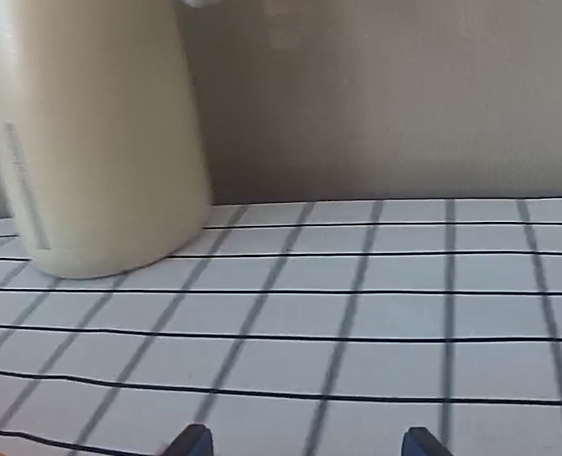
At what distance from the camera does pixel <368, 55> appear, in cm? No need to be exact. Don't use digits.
forty centimetres
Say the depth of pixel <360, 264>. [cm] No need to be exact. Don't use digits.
thirty-three centimetres
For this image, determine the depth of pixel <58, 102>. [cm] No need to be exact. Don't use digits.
thirty-one centimetres
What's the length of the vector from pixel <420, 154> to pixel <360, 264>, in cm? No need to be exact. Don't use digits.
thirteen centimetres
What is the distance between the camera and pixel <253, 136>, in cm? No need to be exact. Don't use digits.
forty-five centimetres
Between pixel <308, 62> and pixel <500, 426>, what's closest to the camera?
pixel <500, 426>
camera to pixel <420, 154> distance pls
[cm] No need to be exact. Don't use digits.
forty-two centimetres
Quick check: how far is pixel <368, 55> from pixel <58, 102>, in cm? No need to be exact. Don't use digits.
twenty-one centimetres
